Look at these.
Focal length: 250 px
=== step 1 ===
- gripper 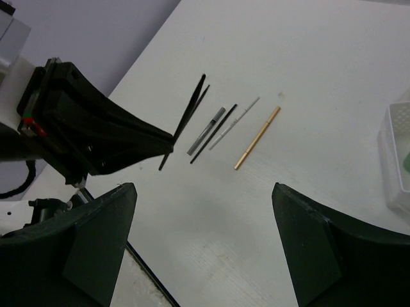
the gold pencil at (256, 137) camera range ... 49.7cm
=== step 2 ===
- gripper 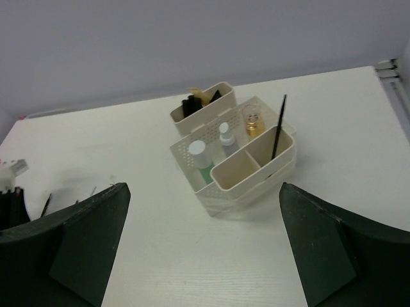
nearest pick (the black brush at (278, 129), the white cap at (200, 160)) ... the black brush
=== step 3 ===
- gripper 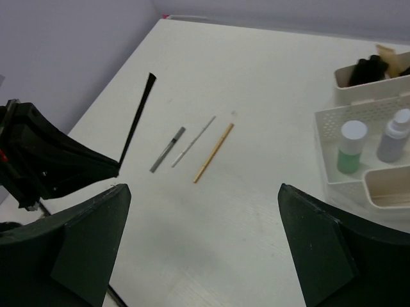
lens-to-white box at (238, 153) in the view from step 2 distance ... 37.4cm
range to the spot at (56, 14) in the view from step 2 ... 57.3cm
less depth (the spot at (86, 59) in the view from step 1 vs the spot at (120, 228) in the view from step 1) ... the spot at (120, 228) in the view from step 1
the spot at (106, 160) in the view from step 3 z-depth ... 30.7cm
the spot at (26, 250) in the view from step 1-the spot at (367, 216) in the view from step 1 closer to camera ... the spot at (26, 250) in the view from step 1
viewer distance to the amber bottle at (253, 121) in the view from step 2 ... 44.7cm
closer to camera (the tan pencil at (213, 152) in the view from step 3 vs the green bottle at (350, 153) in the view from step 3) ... the green bottle
